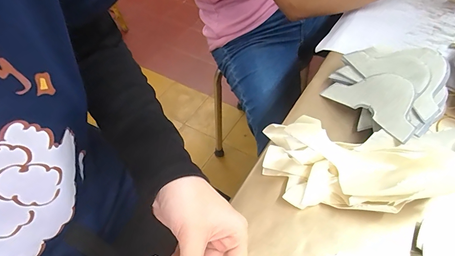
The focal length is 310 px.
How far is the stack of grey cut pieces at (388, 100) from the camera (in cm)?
40.4
